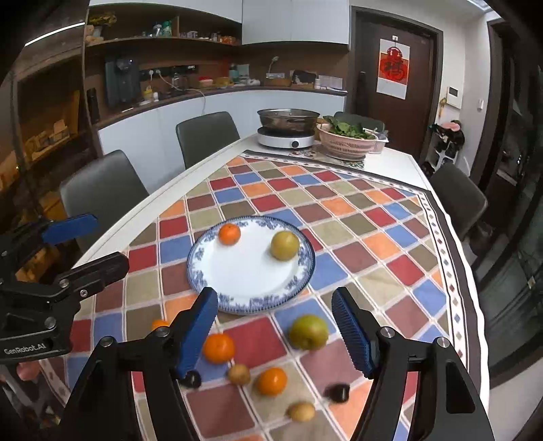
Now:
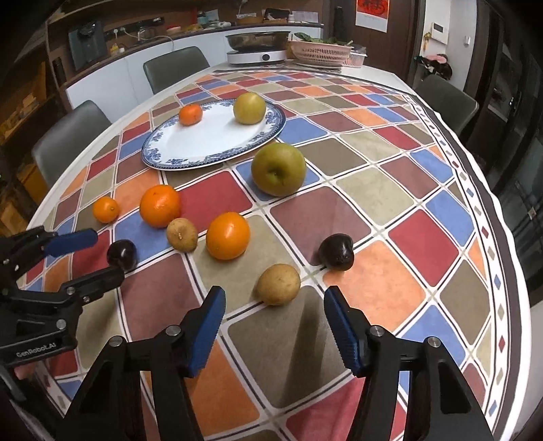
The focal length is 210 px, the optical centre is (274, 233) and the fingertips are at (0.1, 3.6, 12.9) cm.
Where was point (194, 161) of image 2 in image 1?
[240, 304]
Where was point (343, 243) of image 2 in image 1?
[344, 390]
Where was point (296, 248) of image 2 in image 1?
[314, 387]
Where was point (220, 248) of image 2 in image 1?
[267, 389]
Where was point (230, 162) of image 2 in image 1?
[270, 310]
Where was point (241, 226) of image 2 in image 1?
[282, 376]
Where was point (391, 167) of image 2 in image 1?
[393, 312]
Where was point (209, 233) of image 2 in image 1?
[261, 379]
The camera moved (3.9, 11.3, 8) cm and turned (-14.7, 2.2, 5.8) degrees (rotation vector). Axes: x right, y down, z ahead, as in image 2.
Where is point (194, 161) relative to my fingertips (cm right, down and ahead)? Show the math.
Same point in image 1: (240, 304)
Lens distortion: too large to triangulate
Depth by eye ≈ 21.6 cm
Right of the camera ≈ -9.1 cm
Down from the camera ≈ -8.2 cm
From the fingertips = (right, down, depth) − fingertips = (-9.1, -8.2, 21.6) − (0.1, 3.6, 12.9) = (-9.2, -11.8, 8.7) cm
Between the fingers? no
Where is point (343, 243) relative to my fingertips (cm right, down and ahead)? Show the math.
Same point in image 1: (344, 390)
Lens distortion: too large to triangulate
Depth by eye ≈ 13.9 cm
Right of the camera ≈ 4.8 cm
Down from the camera ≈ 0.7 cm
From the fingertips = (right, down, depth) − fingertips = (4.8, 0.7, 13.9) − (0.1, 3.6, 12.9) = (4.7, -2.9, 1.0) cm
Between the fingers? no
